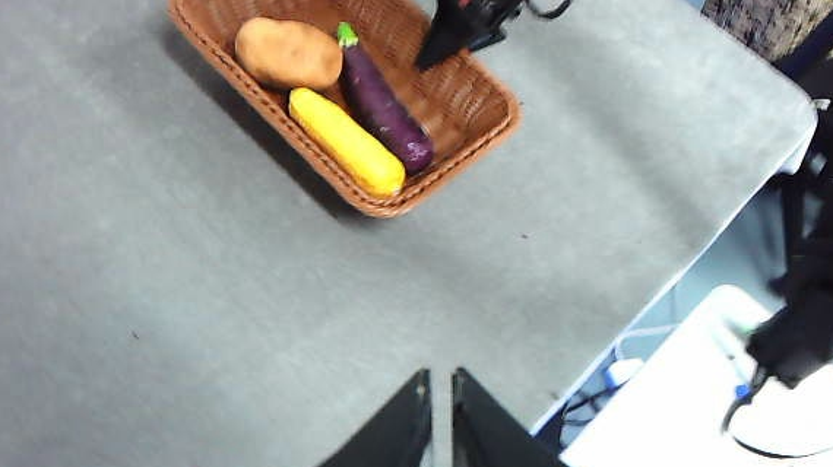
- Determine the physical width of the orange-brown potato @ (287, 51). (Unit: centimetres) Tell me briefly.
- The orange-brown potato @ (287, 51) is roughly 6.4 centimetres across.
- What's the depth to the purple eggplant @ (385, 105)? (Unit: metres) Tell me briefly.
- The camera is separated from the purple eggplant @ (385, 105) by 0.613 metres.
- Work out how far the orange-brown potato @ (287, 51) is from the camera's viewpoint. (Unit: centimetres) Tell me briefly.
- From the lens, the orange-brown potato @ (287, 51) is about 61.6 centimetres away.
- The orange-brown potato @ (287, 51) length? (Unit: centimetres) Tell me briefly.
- End to end, the orange-brown potato @ (287, 51) spans about 9.8 centimetres.
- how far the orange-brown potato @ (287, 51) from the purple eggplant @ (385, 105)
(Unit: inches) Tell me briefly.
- The orange-brown potato @ (287, 51) and the purple eggplant @ (385, 105) sit about 4.1 inches from each other.
